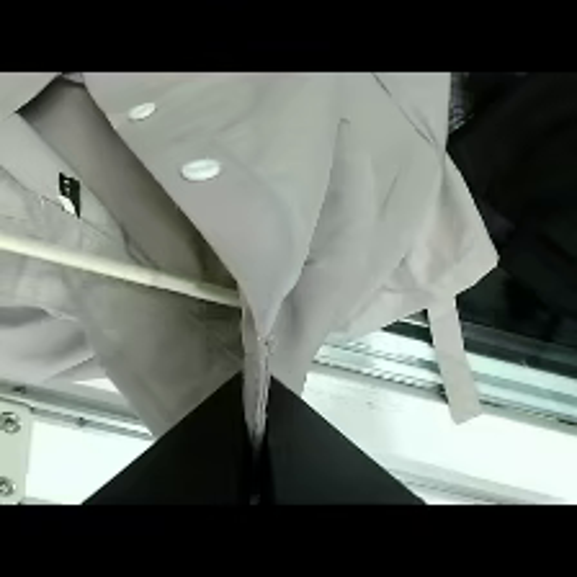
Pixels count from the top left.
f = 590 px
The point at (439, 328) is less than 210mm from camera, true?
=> No.
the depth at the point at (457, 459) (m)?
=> 0.498
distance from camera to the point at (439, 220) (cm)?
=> 40.1
